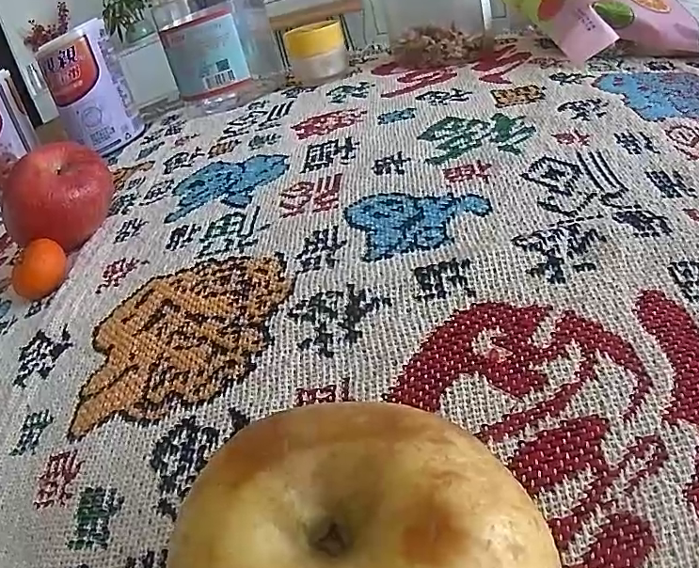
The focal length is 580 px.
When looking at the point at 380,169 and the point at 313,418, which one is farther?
the point at 380,169

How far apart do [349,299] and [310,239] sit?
0.180 feet

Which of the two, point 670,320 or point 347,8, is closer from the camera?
point 670,320

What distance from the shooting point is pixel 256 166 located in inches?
13.10

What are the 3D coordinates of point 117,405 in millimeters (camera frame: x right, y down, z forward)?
(-83, 39, 191)

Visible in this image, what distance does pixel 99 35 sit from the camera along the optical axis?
0.428 meters

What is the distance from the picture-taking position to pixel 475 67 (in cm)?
40.8

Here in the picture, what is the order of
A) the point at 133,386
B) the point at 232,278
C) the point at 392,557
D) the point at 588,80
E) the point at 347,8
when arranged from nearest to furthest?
the point at 392,557
the point at 133,386
the point at 232,278
the point at 588,80
the point at 347,8

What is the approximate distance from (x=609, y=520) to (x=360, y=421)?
0.068 m

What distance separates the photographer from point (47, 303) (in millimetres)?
279

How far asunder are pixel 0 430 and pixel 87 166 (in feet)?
0.525

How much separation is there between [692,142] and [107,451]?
0.953 feet

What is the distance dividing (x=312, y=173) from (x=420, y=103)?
3.98 inches

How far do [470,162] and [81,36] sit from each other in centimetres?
35.0

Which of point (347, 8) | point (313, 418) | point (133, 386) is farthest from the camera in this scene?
point (347, 8)

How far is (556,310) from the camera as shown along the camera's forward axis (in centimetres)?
17.3

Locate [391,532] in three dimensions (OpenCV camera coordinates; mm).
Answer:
(5, 34, 74)

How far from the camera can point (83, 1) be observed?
2.578 metres

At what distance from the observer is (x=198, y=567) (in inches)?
3.01

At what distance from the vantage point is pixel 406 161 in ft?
0.930

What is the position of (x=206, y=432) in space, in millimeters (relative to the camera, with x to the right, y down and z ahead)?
(-44, 43, 169)

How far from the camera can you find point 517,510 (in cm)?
7.8

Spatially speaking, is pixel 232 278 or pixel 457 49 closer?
pixel 232 278
